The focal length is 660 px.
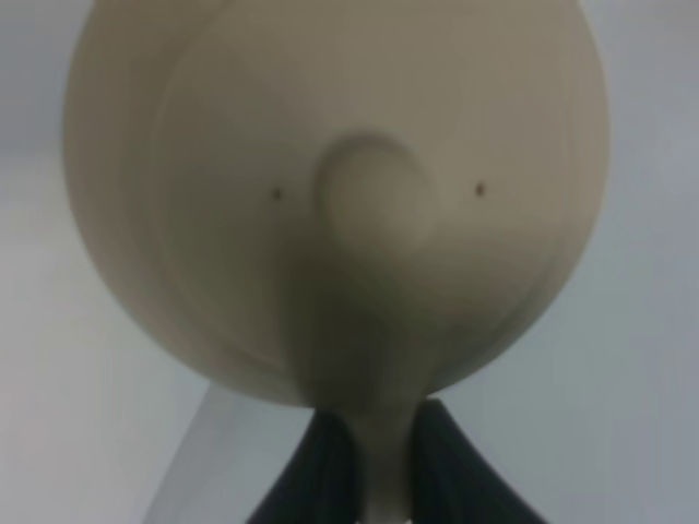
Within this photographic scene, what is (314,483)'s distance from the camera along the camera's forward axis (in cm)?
8.9

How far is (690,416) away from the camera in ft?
0.788

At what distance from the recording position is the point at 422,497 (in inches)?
3.93

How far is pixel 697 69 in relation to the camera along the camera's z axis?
19.2 cm

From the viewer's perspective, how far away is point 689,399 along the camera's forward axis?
237 mm

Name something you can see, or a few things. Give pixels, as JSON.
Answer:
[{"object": "brown teapot", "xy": [340, 186]}]

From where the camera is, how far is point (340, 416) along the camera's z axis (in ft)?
0.361

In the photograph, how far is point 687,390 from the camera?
9.30 inches

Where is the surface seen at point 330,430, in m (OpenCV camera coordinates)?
(-0.003, 0.026, 0.103)

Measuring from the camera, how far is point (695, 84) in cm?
19.3
